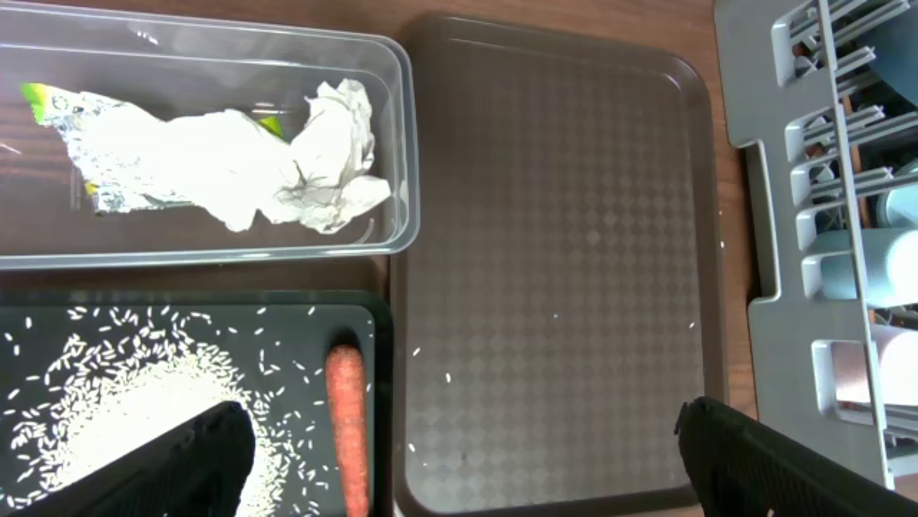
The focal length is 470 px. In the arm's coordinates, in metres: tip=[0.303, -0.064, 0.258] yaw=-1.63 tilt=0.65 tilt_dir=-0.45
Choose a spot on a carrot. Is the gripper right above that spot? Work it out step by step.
Carrot: at (346, 361)
Going straight down, the gripper lands at: (360, 351)
Error right in the image: about -0.012 m
Error up in the image: about -0.005 m
Image right, in the arm's axes = (cos(yaw), sin(yaw)) = (cos(-1.63), sin(-1.63)) = (-0.059, -0.998)
Image up, in the arm's axes = (-sin(yaw), cos(yaw)) = (0.998, -0.059)
Move = error right * image right + error up * image up = -0.012 * (-0.059, -0.998) + (-0.005) * (0.998, -0.059) = (-0.004, 0.012) m
New position = tip + move = (0.303, -0.064) + (-0.004, 0.012) = (0.299, -0.052) m
Distance to move = sqrt((-0.004)^2 + 0.012^2) = 0.013 m
Lined up (within 0.02 m)? 0.013 < 0.02, so yes
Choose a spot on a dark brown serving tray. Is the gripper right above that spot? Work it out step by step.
Dark brown serving tray: at (555, 275)
Going straight down, the gripper lands at: (360, 351)
Error right in the image: about 0.162 m
Error up in the image: about 0.064 m
Image right, in the arm's axes = (cos(yaw), sin(yaw)) = (cos(-1.63), sin(-1.63)) = (-0.059, -0.998)
Image up, in the arm's axes = (-sin(yaw), cos(yaw)) = (0.998, -0.059)
Move = error right * image right + error up * image up = 0.162 * (-0.059, -0.998) + 0.064 * (0.998, -0.059) = (0.054, -0.165) m
New position = tip + move = (0.303, -0.064) + (0.054, -0.165) = (0.357, -0.229) m
Distance to move = sqrt(0.054^2 + (-0.165)^2) = 0.174 m
Lined up (within 0.02 m)? 0.174 >= 0.02, so no
